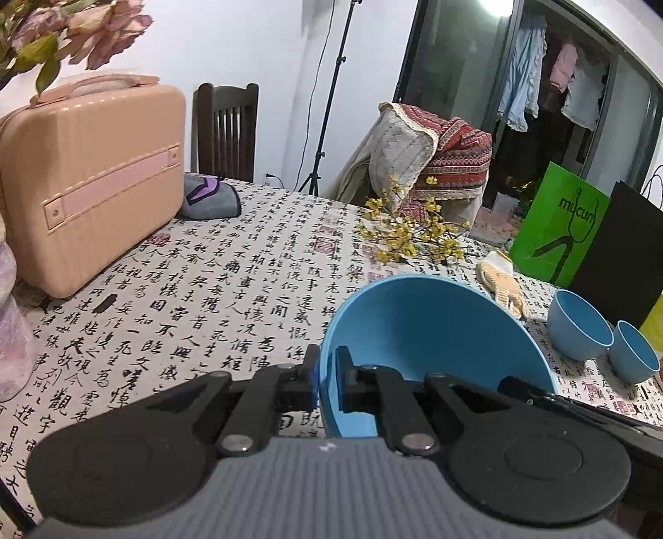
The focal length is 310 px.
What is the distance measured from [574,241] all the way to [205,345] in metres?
0.779

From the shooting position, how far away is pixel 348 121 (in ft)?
5.461

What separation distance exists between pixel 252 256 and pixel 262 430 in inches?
16.45

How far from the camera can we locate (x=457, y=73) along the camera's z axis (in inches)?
62.28

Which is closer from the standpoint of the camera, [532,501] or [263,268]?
[532,501]

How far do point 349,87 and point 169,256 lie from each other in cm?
158.5

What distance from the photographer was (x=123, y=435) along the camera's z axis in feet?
0.173

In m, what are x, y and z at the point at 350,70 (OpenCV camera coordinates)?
(0.125, -1.169, 1.480)

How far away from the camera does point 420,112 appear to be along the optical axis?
1.105 meters

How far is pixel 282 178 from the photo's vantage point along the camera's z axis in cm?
187.4

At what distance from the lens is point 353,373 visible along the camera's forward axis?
0.356 ft

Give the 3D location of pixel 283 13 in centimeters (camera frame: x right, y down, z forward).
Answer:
(-20.5, -118.0, 100.5)

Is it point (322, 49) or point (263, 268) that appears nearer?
point (263, 268)

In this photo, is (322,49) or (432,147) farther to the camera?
(322,49)

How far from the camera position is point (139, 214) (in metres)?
0.387

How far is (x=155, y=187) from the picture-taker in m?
0.403

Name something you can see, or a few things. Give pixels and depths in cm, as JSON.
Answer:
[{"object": "tablecloth", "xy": [231, 290], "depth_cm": 39.0}, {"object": "big blue bowl", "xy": [434, 331], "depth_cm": 20.6}, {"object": "pink case", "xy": [90, 174], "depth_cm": 26.7}]

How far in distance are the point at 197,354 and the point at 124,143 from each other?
0.279 m
